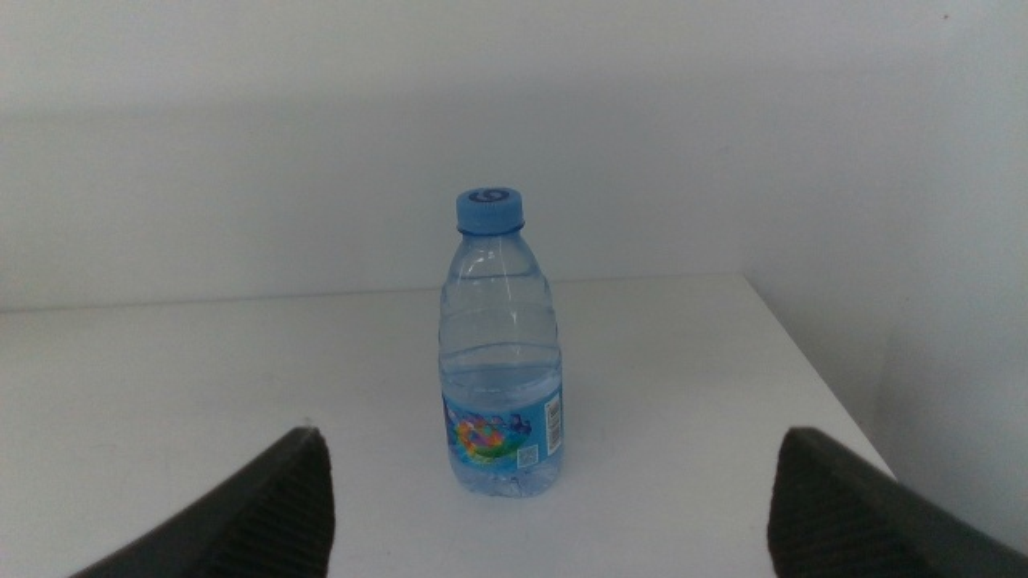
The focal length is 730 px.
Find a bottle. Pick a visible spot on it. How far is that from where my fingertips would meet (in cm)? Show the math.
Where the fingertips would meet: at (554, 482), depth ≈ 11.9 cm
Bottle: at (501, 379), depth ≈ 36.5 cm
Ahead = object depth - fingertip depth = 36.5 - 11.9 = 24.6 cm
Right of the fingertips ≈ -1.3 cm
Down from the fingertips ≈ 1.4 cm
Distance = √(ahead² + right² + down²) = √(24.6² + (-1.3)² + 1.4²) = 24.7 cm
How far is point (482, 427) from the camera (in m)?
0.374
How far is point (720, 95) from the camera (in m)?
0.597
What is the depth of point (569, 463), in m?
0.430
